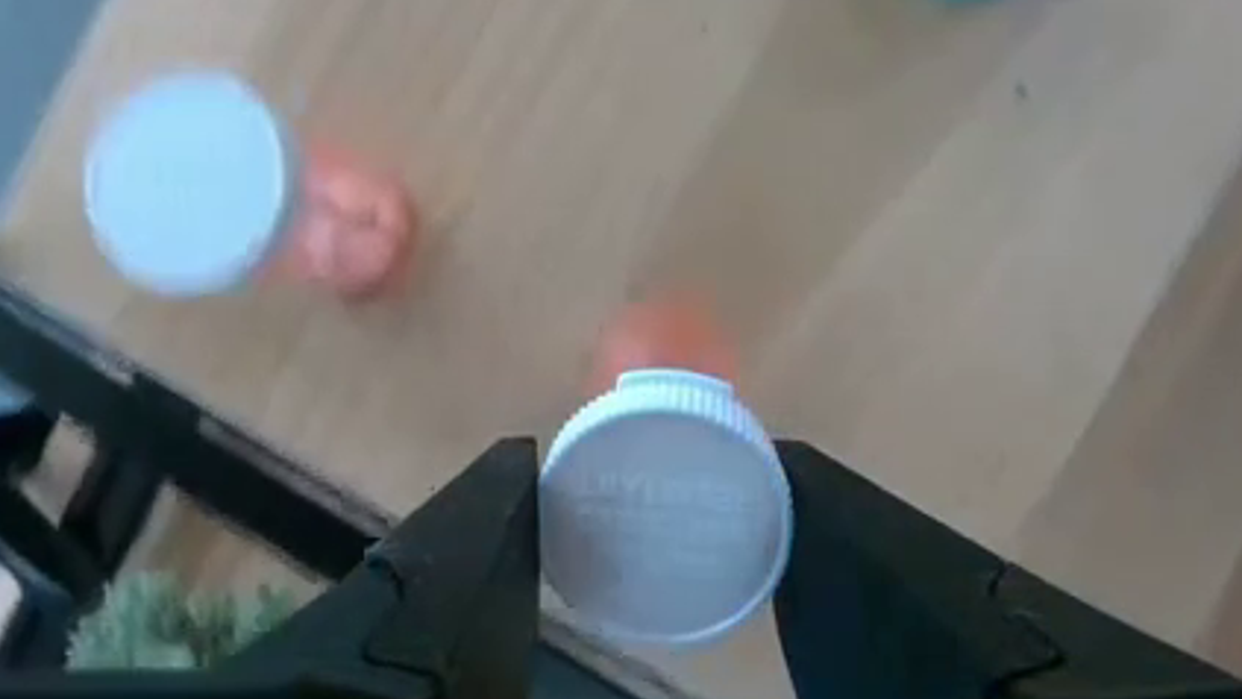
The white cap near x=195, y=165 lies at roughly 11.4 centimetres from the camera.
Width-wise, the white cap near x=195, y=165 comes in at 2.7 centimetres.
